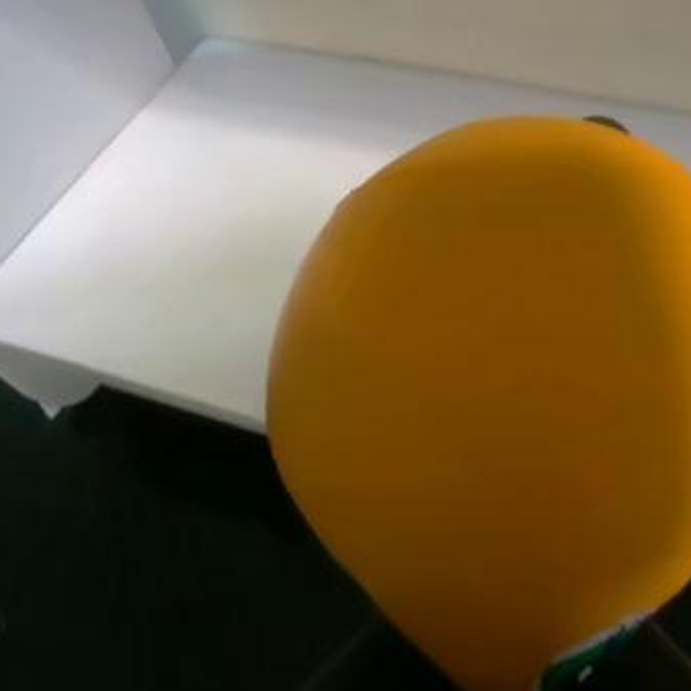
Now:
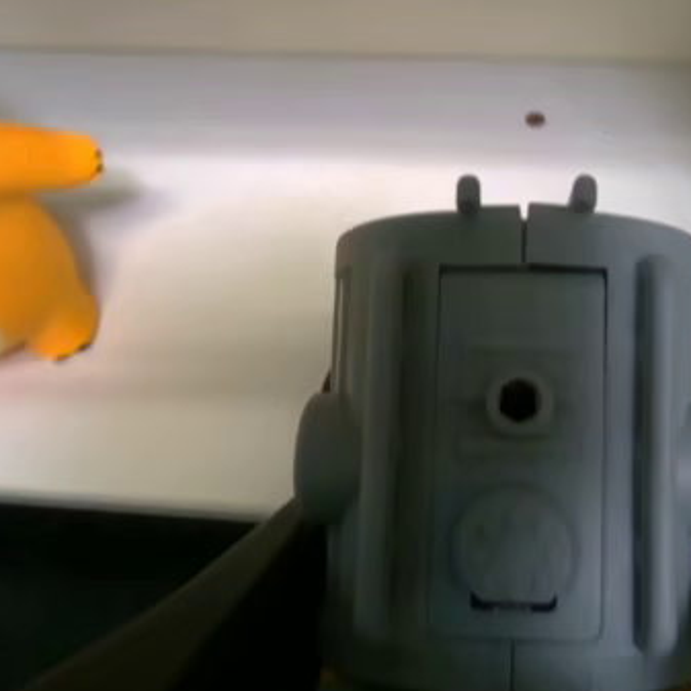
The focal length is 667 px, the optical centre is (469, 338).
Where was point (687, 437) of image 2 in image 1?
out of view
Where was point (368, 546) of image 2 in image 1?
moved
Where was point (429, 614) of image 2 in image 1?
out of view
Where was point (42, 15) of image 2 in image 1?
[589, 66]
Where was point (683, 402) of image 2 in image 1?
out of view
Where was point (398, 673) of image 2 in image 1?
moved
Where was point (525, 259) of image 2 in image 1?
out of view
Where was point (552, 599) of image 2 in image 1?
out of view
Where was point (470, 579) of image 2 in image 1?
out of view
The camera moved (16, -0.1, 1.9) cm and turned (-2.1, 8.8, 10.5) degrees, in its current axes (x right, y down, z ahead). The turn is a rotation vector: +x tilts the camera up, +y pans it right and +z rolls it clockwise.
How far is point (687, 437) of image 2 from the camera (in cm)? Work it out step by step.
Same point in image 1: out of view, so can't triangulate
Depth by eye ≈ 8.1 cm
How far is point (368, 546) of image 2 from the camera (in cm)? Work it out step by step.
Same point in image 1: it moved, so can't triangulate
Depth by eye ≈ 7.8 cm
